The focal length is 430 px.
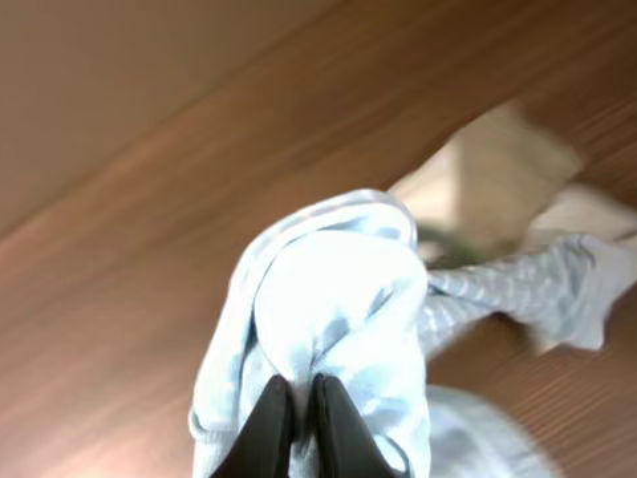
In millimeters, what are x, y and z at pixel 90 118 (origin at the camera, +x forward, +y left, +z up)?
(360, 193, 102)

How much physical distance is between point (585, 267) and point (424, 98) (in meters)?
0.18

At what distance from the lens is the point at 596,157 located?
0.30 metres

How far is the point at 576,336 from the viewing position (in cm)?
26.8

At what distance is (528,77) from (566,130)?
0.05 metres

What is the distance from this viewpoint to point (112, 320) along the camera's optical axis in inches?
14.25

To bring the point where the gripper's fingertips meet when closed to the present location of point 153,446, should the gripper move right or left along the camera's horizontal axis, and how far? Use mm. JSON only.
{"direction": "left", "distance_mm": 122}

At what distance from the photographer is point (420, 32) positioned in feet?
1.22

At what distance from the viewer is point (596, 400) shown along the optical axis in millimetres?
260

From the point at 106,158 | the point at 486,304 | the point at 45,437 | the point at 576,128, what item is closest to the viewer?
the point at 486,304

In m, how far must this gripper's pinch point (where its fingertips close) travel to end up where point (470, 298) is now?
0.19

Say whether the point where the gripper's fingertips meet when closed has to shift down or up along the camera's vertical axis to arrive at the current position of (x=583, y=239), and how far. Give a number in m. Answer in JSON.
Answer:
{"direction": "up", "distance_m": 0.034}

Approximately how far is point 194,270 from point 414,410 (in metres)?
0.29

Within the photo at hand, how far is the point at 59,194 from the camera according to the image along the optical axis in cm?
40.8

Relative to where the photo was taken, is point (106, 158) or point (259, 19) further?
point (106, 158)

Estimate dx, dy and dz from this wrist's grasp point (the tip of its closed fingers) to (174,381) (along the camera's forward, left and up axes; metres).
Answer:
(0.237, 0.110, -0.076)

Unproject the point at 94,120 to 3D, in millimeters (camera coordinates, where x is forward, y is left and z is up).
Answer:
(364, 192, 102)

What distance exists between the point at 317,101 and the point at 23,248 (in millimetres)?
316

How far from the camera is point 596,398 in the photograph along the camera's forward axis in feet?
0.85

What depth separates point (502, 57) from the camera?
13.57 inches

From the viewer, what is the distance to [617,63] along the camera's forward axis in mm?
320

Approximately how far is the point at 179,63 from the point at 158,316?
214mm

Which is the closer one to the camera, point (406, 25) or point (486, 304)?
point (486, 304)

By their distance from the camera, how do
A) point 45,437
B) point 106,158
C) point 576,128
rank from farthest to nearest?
point 106,158 > point 45,437 > point 576,128

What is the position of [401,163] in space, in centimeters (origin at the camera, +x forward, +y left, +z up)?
(33.9, -6.5, 5.9)

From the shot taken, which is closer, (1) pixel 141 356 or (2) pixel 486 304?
(2) pixel 486 304

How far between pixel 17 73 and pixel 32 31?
3.6 centimetres
